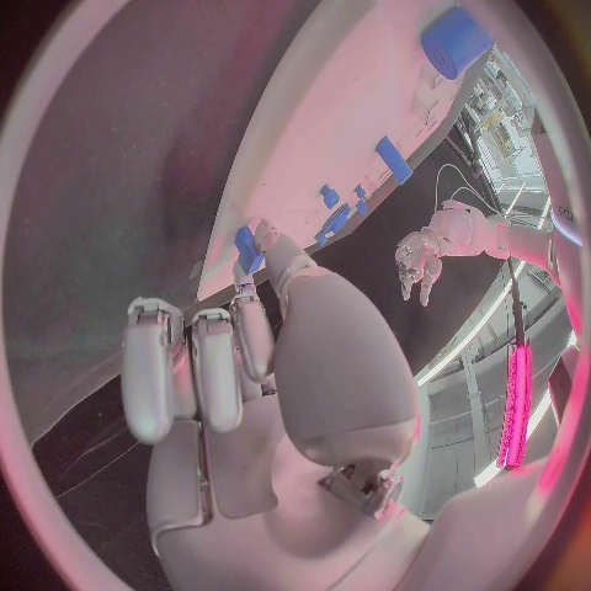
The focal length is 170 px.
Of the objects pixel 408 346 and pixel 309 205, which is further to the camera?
pixel 408 346

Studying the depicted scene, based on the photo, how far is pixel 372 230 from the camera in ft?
2.830

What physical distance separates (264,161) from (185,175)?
0.038m

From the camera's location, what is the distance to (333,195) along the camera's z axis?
0.121 metres

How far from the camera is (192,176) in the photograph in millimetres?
65

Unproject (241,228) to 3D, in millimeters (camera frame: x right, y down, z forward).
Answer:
(-36, -40, 118)

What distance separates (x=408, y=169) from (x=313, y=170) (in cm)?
9.3

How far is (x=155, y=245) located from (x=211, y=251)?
46 mm

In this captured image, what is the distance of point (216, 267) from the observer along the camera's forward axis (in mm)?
146

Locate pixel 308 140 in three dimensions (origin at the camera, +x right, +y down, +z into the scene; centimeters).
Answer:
(1.0, -6.4, 7.2)

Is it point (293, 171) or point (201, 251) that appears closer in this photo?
point (293, 171)

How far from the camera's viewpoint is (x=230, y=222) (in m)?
0.107

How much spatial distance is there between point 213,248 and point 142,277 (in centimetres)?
5.7

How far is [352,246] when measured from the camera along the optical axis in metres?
0.922

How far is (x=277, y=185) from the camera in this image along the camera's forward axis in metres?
0.089

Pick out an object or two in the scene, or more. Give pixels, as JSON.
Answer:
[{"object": "small blue peg", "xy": [246, 250]}]

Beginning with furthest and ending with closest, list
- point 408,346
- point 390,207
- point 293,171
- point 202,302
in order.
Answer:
point 408,346 > point 390,207 > point 202,302 > point 293,171

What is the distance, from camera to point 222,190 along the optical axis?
86 mm
